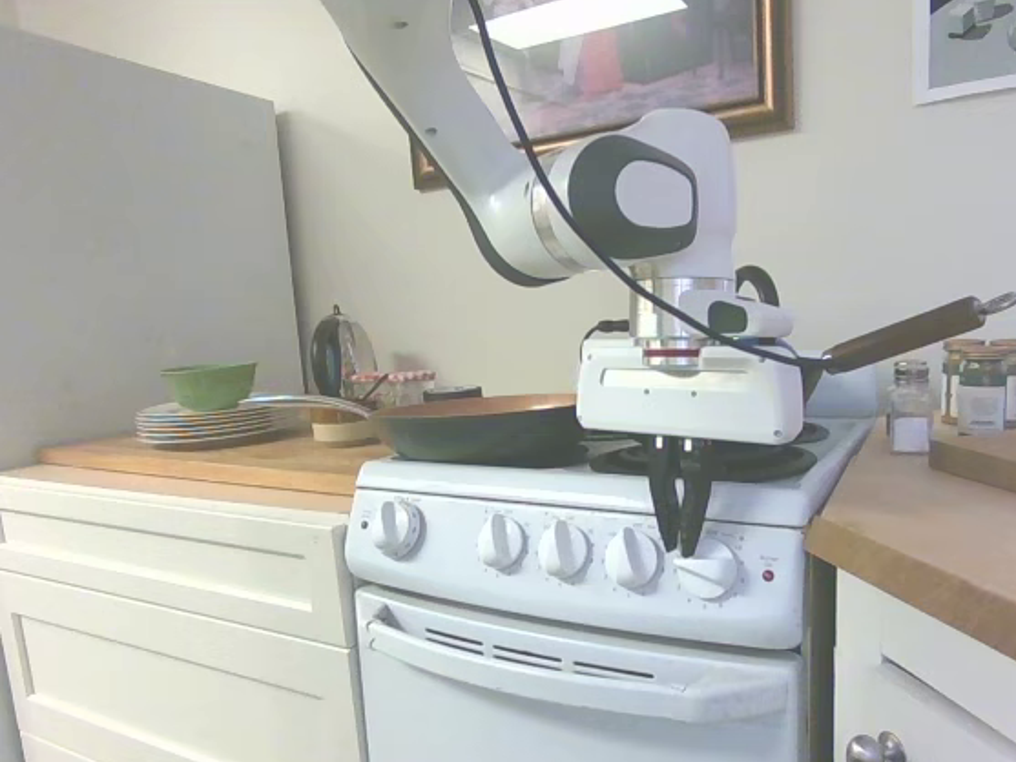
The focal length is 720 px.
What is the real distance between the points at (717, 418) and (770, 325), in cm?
8.2
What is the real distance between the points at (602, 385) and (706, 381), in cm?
10.1
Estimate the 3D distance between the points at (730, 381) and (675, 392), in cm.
4.8
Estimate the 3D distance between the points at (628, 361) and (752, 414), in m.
0.121
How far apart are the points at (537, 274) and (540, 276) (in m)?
0.004
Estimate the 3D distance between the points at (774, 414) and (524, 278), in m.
0.226
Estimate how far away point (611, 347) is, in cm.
61.7
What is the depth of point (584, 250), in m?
0.500
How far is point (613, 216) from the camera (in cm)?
48.0
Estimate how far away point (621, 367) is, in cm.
61.4
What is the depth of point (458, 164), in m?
0.546
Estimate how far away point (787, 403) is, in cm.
51.9
